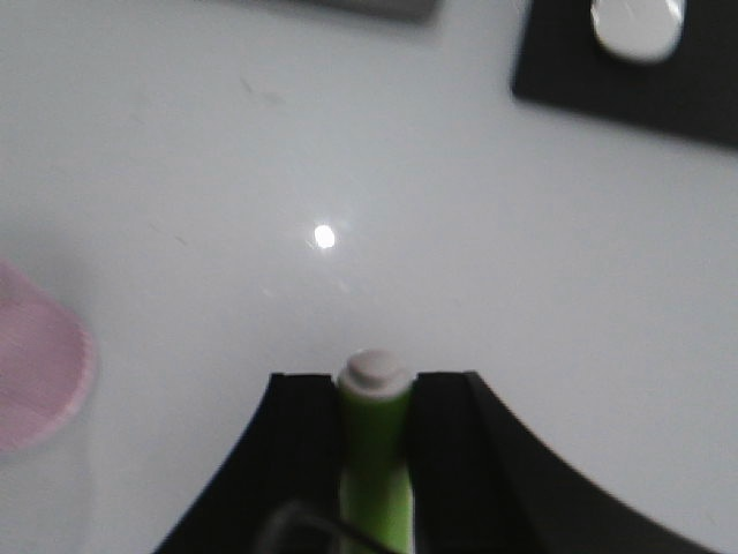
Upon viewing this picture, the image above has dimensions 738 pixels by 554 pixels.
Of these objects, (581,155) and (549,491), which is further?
(581,155)

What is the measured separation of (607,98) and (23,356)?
0.37 meters

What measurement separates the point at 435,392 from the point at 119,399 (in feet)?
0.79

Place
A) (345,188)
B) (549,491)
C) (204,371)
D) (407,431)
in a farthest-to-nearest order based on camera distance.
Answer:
(345,188)
(204,371)
(407,431)
(549,491)

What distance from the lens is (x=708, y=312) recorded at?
317 millimetres

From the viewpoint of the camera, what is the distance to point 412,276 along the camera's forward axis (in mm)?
330

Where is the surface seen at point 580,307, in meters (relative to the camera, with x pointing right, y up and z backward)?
(0.120, -0.025, -0.319)

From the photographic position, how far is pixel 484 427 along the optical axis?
0.09 meters

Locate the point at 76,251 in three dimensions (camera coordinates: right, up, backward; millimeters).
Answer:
(-171, 7, -339)

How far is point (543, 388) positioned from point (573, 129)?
6.96 inches

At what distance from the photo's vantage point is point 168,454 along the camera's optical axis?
286 millimetres

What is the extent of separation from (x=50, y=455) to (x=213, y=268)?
125mm

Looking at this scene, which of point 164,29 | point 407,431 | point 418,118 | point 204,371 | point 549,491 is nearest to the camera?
point 549,491

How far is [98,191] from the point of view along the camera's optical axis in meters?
0.36

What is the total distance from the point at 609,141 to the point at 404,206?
0.468ft

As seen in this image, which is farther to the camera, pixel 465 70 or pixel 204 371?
pixel 465 70

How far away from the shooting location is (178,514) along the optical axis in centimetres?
27.3

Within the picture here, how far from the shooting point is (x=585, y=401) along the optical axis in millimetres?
296

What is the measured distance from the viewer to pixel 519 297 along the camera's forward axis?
323 millimetres

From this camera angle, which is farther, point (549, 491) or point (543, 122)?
point (543, 122)

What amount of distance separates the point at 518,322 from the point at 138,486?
213 millimetres

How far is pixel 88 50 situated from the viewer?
0.41 meters

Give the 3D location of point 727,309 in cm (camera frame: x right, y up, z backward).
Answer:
(20.0, -2.6, -31.7)
